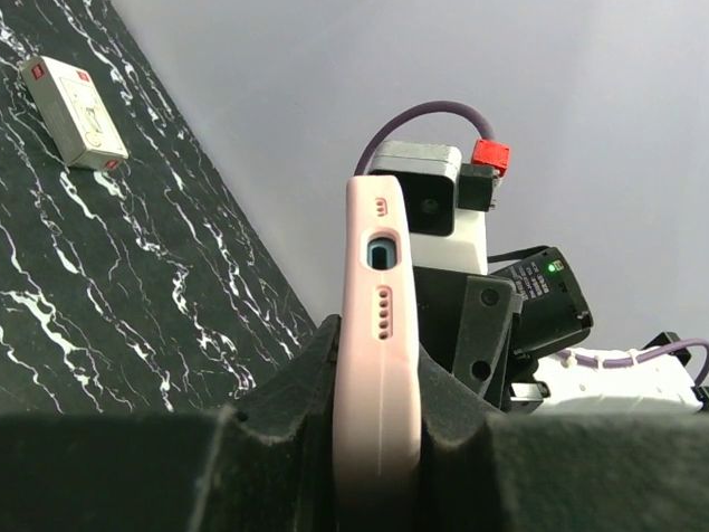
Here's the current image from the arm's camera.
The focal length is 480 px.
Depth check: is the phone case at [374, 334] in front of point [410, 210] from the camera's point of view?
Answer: Yep.
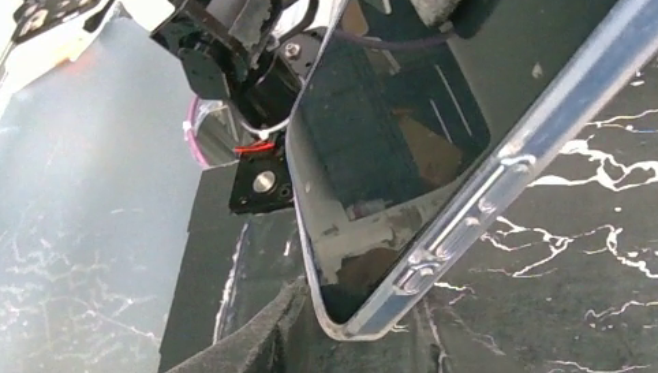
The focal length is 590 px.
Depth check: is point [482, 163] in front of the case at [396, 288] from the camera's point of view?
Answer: Yep.
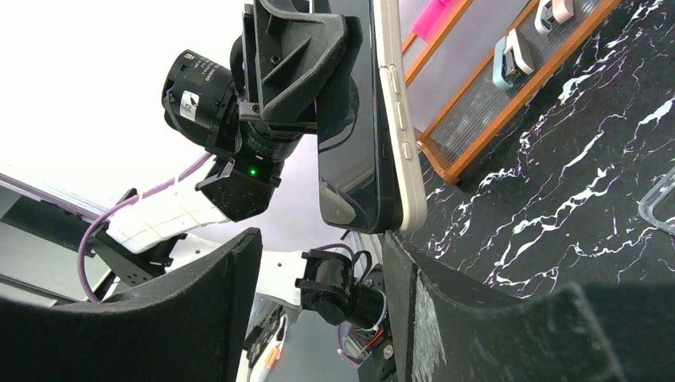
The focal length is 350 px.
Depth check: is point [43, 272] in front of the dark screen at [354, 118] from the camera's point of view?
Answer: Nope.
